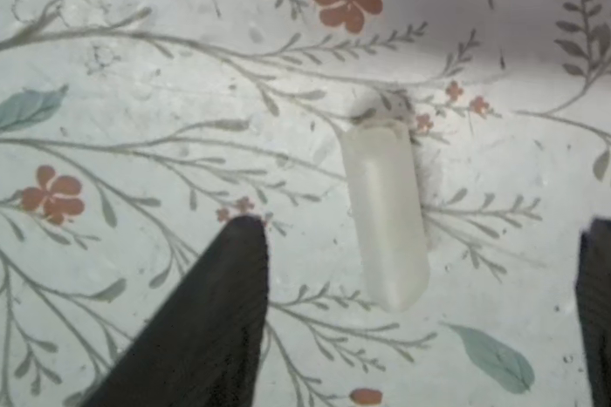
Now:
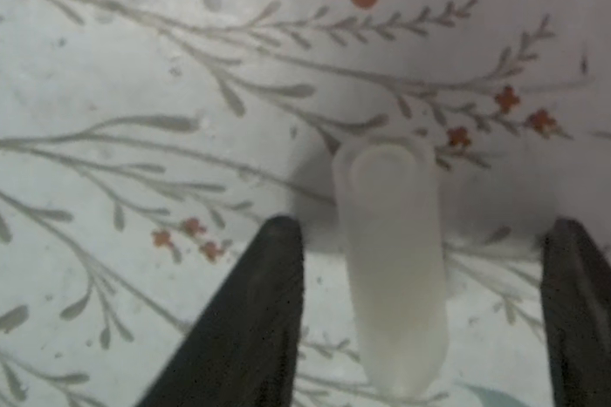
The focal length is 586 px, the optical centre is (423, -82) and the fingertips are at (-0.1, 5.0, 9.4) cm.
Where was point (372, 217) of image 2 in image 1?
[369, 185]
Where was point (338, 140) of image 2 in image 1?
[342, 129]
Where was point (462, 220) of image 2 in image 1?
[433, 184]
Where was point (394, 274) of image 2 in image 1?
[388, 231]
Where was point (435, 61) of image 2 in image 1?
[404, 67]
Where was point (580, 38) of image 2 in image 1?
[497, 44]
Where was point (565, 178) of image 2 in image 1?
[501, 147]
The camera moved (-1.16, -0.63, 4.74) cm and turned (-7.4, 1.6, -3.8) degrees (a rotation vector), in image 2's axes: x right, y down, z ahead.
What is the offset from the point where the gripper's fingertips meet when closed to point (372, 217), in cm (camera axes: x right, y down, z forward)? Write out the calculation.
Match in image 1: (369, 185)
Lens distortion: small
Corrected for the turn = (369, 185) rotated by (7.4, -1.6, 3.8) degrees = (341, 95)
Shift in y = 95 − 217 = -122 px
Pixels from centre = 95 − (-82) = 177 px
Depth = (focal length × move down − pixels from centre × move ahead) ÷ shift = (586 × (-0.63) − 177 × 4.74) ÷ (-122) = (-369.18 − 838.98) ÷ (-122) = -1208.16 ÷ (-122) = 9.9 cm
Right of the camera ≈ -0.9 cm
Down from the camera ≈ 4.8 cm
Offset = (right, down, depth) − fingertips = (-0.9, 4.8, 9.9) − (-0.1, 5.0, 9.4) = (-0.8, -0.2, 0.5) cm
Between the fingers? maybe
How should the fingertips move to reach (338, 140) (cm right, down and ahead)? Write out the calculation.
Match in image 1: (342, 129)
Lens distortion: small
Corrected for the turn = (342, 129) rotated by (7.4, -1.6, 3.8) degrees = (318, 42)
Shift in y = 42 − 140 = -98 px
Pixels from centre = 42 − (-82) = 124 px
Depth = (focal length × move down − pixels from centre × move ahead) ÷ shift = (586 × (-0.63) − 124 × 4.74) ÷ (-98) = (-369.18 − 587.76) ÷ (-98) = -956.94 ÷ (-98) = 9.8 cm
Right of the camera ≈ -1.4 cm
Down from the camera ≈ 3.5 cm
Offset = (right, down, depth) − fingertips = (-1.4, 3.5, 9.8) − (-0.1, 5.0, 9.4) = (-1.3, -1.5, 0.4) cm
Between the fingers? maybe
